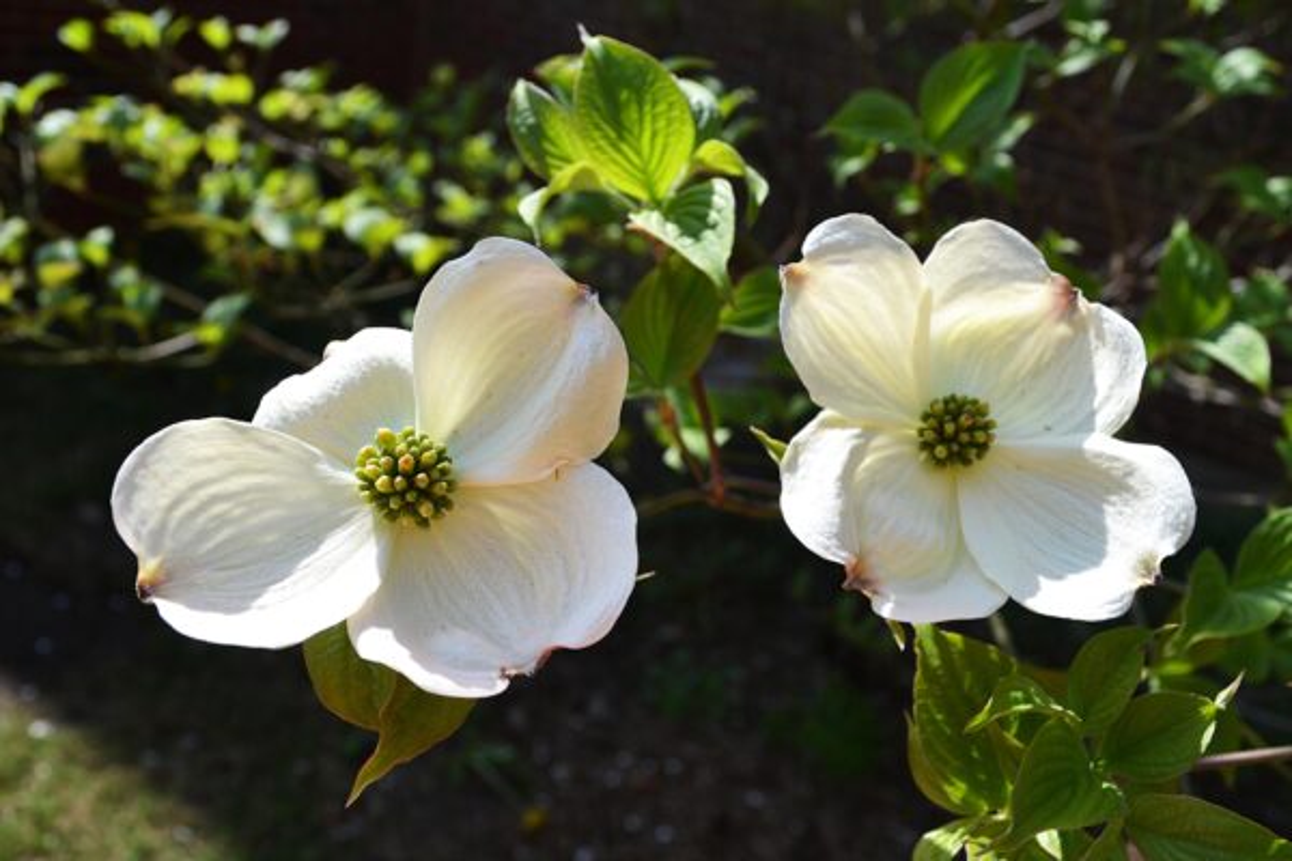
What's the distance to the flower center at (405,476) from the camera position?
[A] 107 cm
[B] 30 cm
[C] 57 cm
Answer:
B
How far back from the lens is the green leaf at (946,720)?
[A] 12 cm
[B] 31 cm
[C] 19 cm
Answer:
B
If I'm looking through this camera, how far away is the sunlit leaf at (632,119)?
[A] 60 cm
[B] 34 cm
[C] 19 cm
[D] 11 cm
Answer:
B
